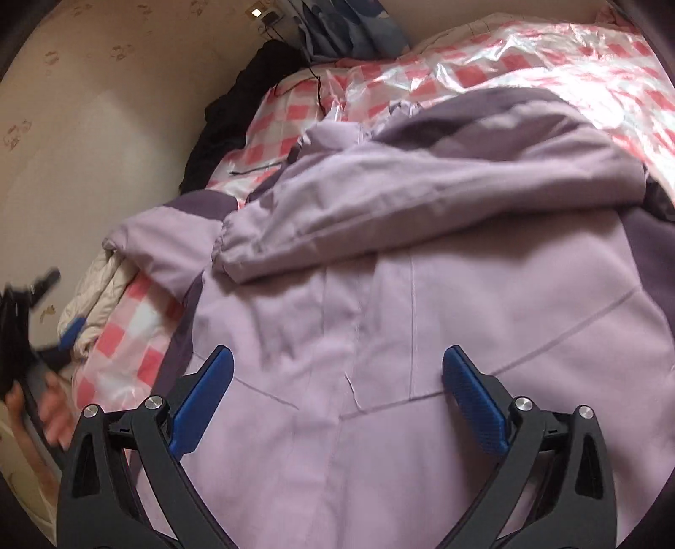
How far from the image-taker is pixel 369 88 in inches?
17.85

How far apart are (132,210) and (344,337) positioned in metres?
0.761

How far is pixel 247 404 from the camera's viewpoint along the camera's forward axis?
0.149 m

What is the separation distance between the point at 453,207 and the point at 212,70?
1171 millimetres

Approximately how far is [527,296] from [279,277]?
0.596 ft

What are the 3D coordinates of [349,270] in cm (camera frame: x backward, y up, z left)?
(-17.7, 0.6, -0.9)

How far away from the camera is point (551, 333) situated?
0.264ft

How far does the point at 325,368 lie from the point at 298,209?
14.2 centimetres

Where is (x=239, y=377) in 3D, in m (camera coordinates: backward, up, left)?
(-0.166, -0.069, 0.069)

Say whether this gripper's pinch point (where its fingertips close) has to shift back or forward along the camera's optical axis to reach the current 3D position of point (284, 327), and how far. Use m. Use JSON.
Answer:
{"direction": "forward", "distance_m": 0.046}

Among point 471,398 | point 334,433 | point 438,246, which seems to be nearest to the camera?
point 471,398

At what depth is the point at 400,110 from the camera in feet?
0.956

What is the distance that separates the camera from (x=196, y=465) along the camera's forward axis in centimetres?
13.1

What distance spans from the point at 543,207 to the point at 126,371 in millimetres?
480

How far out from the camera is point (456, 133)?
0.589 ft

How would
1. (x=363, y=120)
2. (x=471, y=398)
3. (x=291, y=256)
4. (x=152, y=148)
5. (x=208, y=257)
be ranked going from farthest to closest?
(x=152, y=148), (x=363, y=120), (x=208, y=257), (x=291, y=256), (x=471, y=398)

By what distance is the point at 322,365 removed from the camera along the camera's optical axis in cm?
14.3

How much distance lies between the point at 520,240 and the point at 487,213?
0.088ft

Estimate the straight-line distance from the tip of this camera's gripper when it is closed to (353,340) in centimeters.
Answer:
1.5

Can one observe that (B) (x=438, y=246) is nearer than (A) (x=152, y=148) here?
Yes

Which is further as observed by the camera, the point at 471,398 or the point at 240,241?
the point at 240,241

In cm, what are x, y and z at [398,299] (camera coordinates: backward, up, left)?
(-14.0, -1.1, -3.3)

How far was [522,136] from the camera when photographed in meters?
0.135

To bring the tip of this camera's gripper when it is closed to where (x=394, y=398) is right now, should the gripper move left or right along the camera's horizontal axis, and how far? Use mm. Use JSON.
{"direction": "right", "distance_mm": 25}

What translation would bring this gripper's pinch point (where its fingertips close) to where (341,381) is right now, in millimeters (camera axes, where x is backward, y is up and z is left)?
(-1, -17, -2)

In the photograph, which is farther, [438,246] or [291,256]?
[291,256]

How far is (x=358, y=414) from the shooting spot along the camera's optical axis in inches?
4.49
